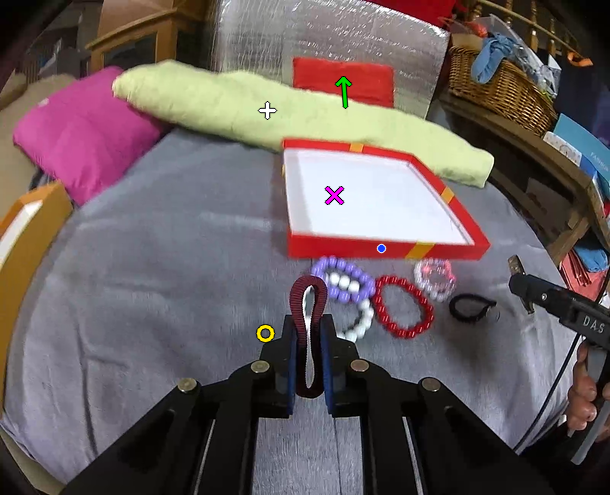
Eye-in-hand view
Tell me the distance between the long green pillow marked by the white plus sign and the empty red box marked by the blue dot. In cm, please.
31.6
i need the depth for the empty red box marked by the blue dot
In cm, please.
22.2
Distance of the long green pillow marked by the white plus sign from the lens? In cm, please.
34.9
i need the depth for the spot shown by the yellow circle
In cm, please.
16.6
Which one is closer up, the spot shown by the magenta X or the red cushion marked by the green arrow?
spot shown by the magenta X
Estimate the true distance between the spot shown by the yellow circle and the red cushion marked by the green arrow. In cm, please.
94.2
